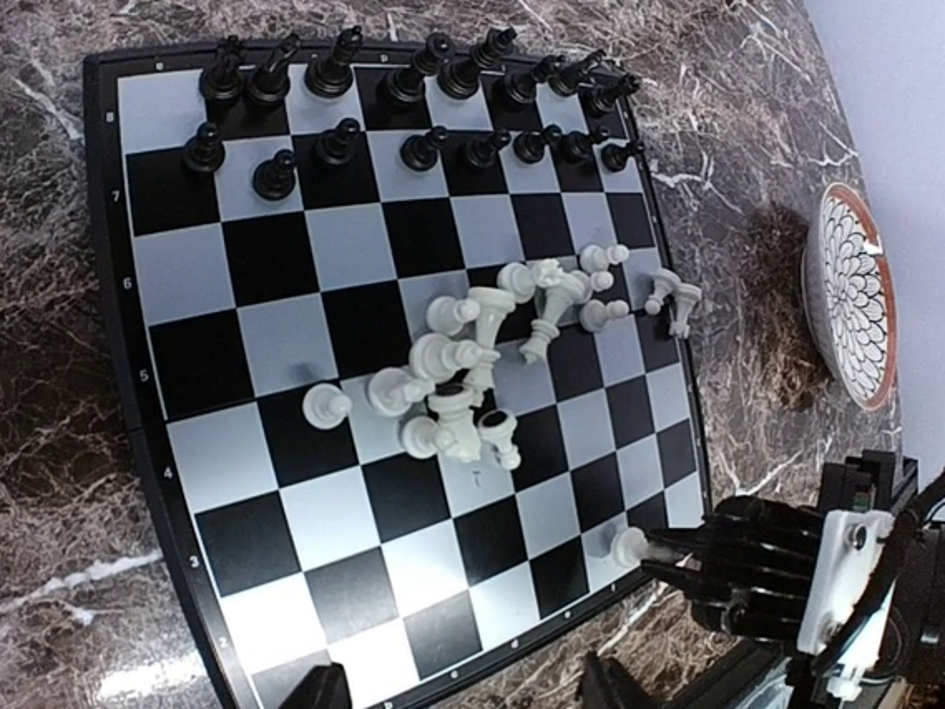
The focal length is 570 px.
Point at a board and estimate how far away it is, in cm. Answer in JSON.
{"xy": [321, 547], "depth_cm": 19.7}
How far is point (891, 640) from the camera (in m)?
0.149
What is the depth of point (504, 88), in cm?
24.2
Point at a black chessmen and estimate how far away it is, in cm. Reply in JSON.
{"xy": [328, 77], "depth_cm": 19.5}
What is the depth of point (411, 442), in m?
0.210
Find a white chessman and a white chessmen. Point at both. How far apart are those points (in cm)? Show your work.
White chessman: at (450, 314), depth ≈ 21.7 cm
White chessmen: at (328, 405), depth ≈ 18.3 cm
Gap in the image plane ≈ 5.2 cm
Depth gap = 21.7 − 18.3 = 3.4 cm
Total distance = √(gap in the image plane² + depth gap²) = √(5.2² + 3.4²) = 6.2 cm
